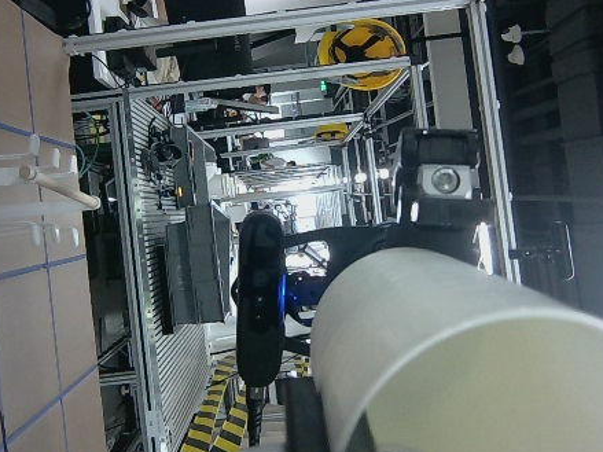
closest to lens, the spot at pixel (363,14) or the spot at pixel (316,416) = The spot at pixel (316,416)
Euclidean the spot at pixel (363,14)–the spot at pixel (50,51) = 661 mm
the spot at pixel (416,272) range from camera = 167 mm
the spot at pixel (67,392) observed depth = 1191 mm
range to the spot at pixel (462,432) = 195 mm
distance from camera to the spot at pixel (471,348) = 190 mm
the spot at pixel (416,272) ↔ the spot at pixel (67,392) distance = 1164 mm
